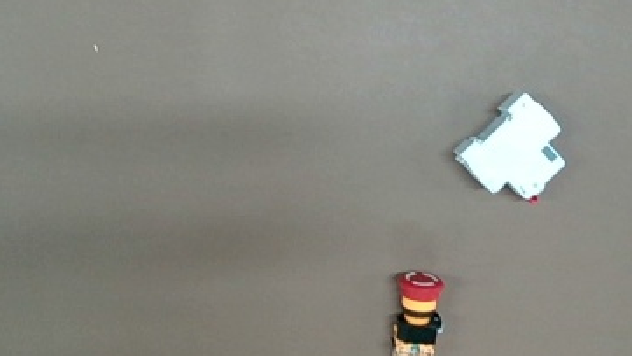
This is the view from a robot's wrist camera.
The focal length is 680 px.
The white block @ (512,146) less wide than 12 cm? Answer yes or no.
yes
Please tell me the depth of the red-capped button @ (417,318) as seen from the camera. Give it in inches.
~22 in
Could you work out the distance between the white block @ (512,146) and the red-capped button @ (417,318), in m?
~0.16 m
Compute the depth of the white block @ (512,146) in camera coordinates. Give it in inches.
~21 in
